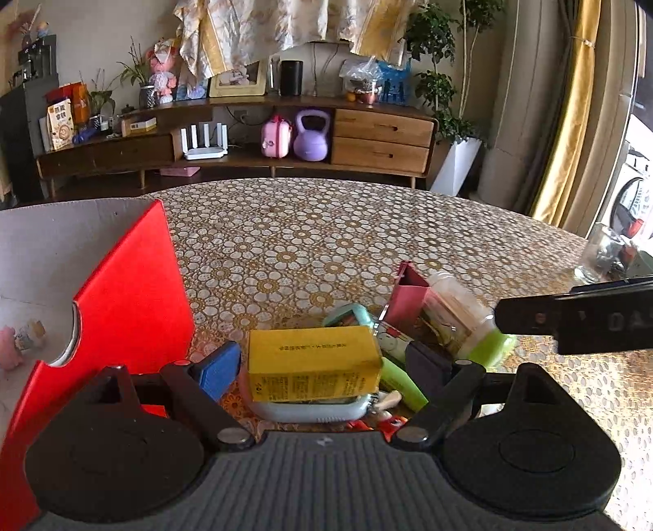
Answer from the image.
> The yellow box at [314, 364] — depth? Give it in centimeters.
around 15.2 centimetres
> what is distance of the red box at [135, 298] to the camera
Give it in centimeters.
around 13.3 centimetres
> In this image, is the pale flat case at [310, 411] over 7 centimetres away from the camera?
yes
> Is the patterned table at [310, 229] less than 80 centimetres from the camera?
yes
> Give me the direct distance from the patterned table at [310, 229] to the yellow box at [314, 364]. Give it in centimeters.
around 22.1 centimetres
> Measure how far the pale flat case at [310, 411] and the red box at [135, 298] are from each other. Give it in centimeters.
around 11.5 centimetres
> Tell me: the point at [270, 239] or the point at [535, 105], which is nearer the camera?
the point at [270, 239]
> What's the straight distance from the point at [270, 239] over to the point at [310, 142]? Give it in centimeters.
around 127.3 centimetres
